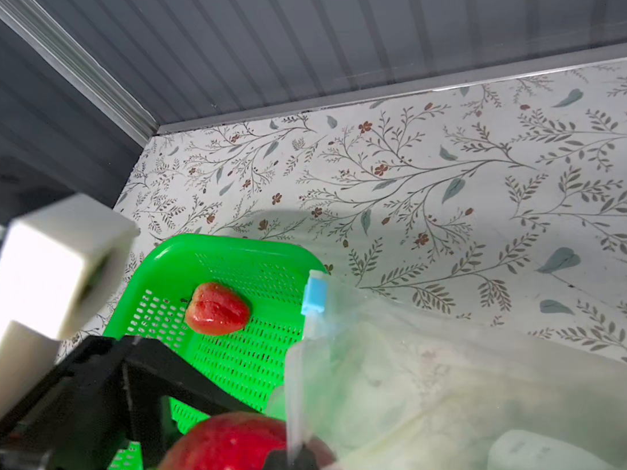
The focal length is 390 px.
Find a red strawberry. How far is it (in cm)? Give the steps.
Position in the image: (219, 313)
Edge pixels: (191, 300), (246, 325)
Apparent span = sqrt((246 - 191)^2 + (325 - 300)^2) = 60 px
Real span: about 6.8 cm
Depth = focal length * real span / apparent span = 390 * 6.8 / 60 = 44.2 cm
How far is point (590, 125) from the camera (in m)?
0.360
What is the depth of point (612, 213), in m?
0.318
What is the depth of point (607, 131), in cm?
34.9
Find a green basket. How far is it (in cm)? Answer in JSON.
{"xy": [261, 268], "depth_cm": 39.0}
